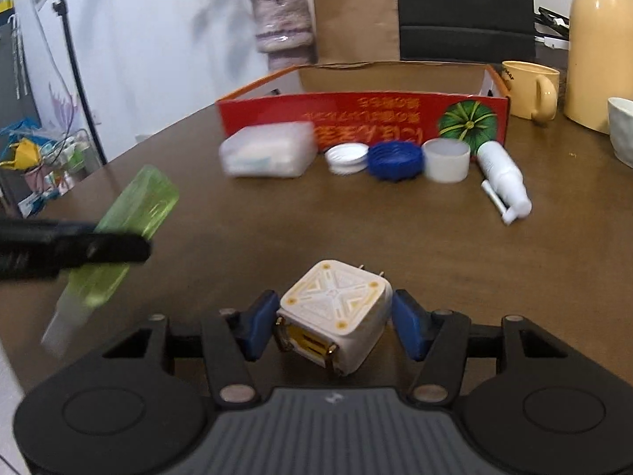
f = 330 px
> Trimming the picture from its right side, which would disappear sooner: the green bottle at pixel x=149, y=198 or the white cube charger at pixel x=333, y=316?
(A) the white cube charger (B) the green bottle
A
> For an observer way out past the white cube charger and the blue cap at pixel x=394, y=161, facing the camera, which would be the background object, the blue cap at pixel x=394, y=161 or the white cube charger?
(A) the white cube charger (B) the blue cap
A
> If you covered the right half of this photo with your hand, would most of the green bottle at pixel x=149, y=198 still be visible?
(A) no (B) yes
B
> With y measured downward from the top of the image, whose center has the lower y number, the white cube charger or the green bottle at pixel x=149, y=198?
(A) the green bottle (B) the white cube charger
A
